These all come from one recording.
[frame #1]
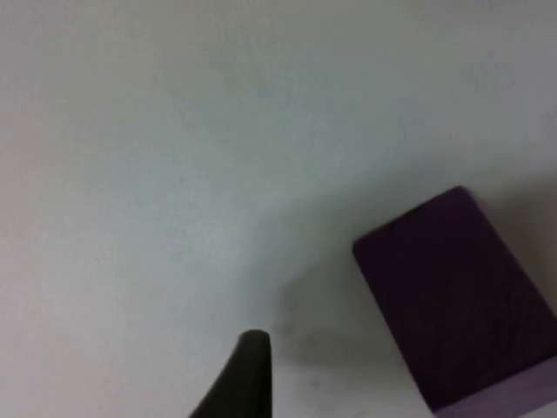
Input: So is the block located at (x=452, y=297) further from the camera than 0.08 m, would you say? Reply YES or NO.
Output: YES.
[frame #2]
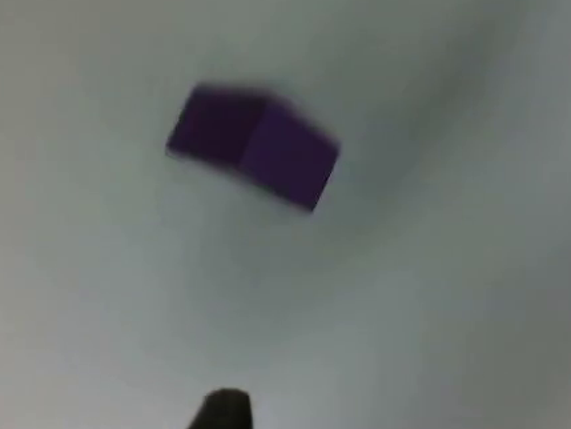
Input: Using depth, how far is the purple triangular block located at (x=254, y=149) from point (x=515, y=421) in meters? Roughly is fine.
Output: About 0.13 m.
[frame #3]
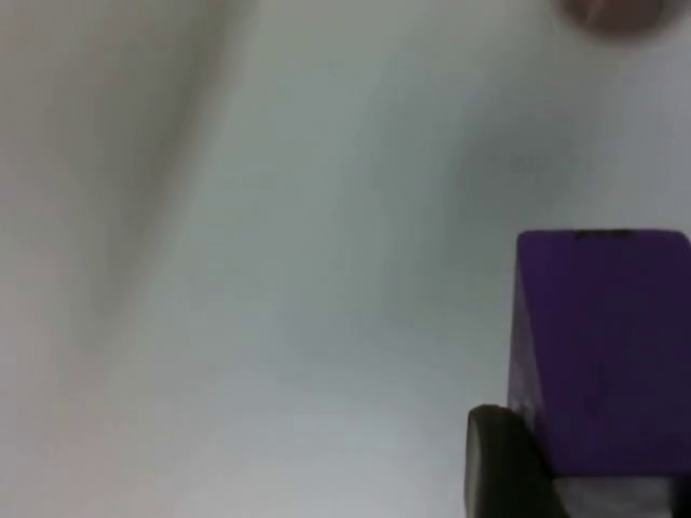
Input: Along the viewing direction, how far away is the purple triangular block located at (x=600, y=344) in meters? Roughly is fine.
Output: About 0.11 m.
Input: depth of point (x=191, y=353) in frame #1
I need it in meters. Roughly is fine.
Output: About 0.14 m.
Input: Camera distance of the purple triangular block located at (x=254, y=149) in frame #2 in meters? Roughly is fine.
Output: About 0.28 m.
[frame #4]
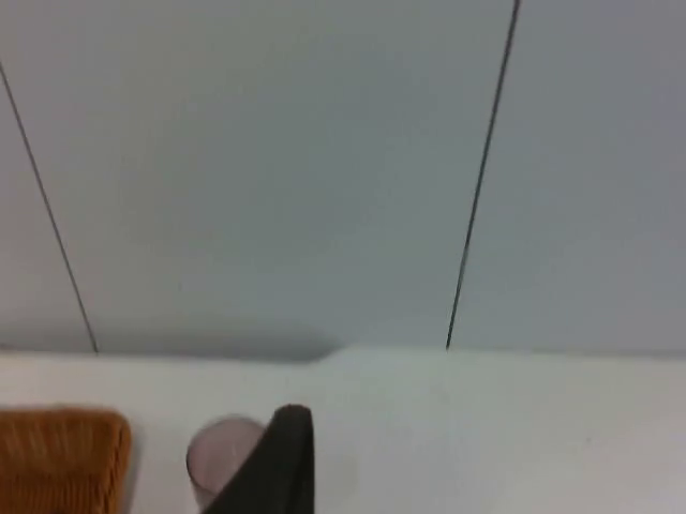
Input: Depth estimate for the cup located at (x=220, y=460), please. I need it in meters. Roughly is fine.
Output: About 0.57 m.
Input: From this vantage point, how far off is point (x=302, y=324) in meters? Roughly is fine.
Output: About 0.73 m.
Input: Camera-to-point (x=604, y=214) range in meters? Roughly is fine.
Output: About 0.61 m.
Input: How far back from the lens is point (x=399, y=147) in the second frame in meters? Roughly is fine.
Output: About 0.30 m.
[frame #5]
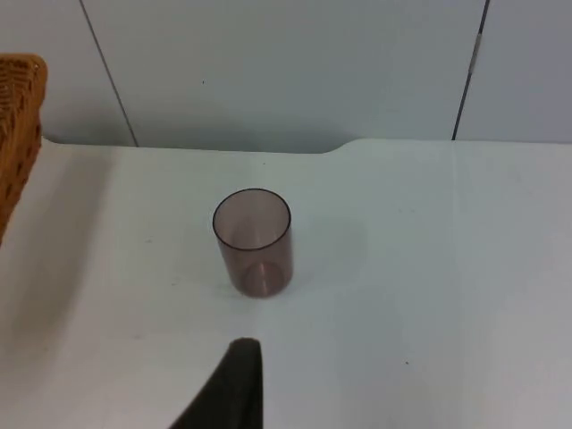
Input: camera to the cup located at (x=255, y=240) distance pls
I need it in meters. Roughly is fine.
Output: About 0.55 m.
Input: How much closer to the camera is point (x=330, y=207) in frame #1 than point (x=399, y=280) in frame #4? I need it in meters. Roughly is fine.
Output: 0.55 m.
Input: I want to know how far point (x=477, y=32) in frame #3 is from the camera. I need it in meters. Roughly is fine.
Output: About 0.30 m.
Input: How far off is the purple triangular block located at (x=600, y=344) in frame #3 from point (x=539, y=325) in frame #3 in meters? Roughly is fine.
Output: About 0.01 m.
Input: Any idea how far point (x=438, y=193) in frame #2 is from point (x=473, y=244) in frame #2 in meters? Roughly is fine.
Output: About 0.02 m.
